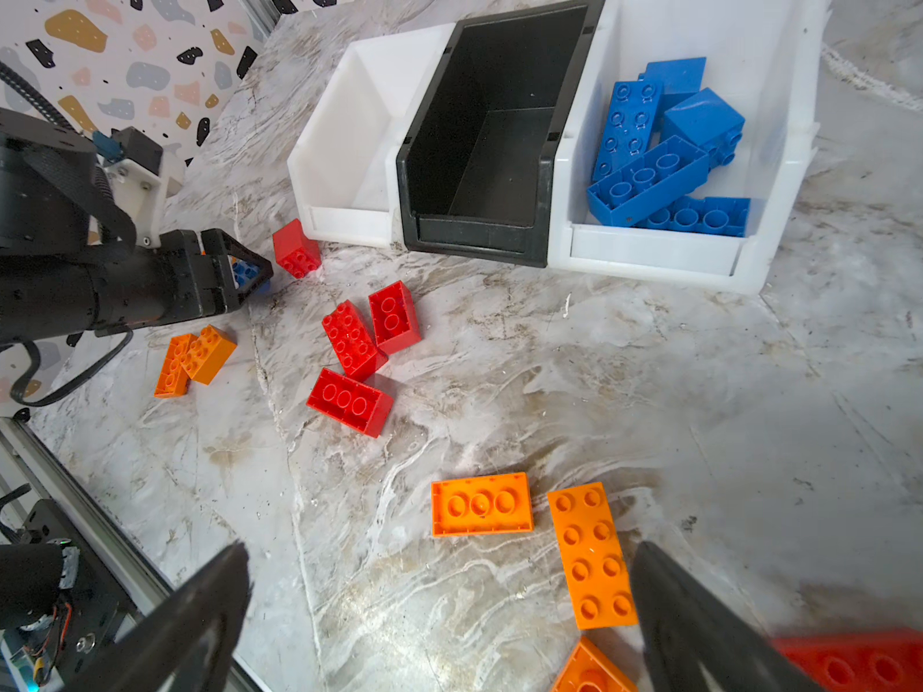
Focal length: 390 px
[INFO] TCP approach offset of the black bin near x=477, y=152 (inches): 13.6
[INFO] the white bin near x=758, y=39 left-right relation to gripper: right
[INFO] pre-approach end effector alignment for the black bin near x=477, y=152 (inches; count right and up as positive): (+1.6, +2.9)
[INFO] the red lego near x=342, y=398 from gripper fingertips (inches): 8.9
